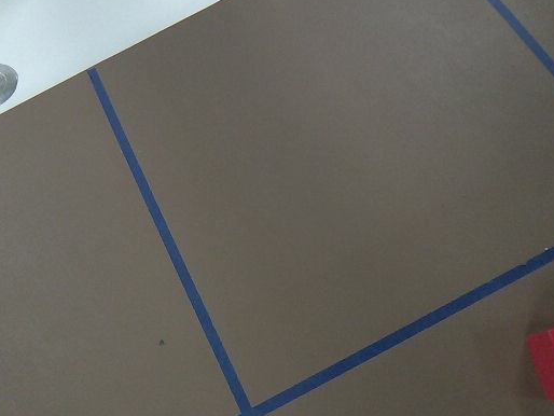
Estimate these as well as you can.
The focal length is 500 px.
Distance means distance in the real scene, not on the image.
how far the point at (273, 266) from the point at (531, 146)
Tell me briefly.
=> Roughly 26.2 cm in a straight line.
How far is the point at (92, 308) from me, looking through this camera? Answer in a sentence.
=> It's about 46.0 cm away.
What's the depth to the point at (502, 13)? Answer in a sentence.
=> That's 51.9 cm.
how about the point at (531, 146), is it farther than 24 cm from the camera
=> Yep.
Quick one: depth of the point at (53, 160)? Answer in a sentence.
=> It's roughly 51.7 cm from the lens.
How far does the camera sit from the point at (143, 237)? Tell me briefly.
=> 47.9 cm, roughly.
what is distance between the point at (502, 13) and the point at (92, 308)
Tell me briefly.
=> Looks like 49.8 cm.
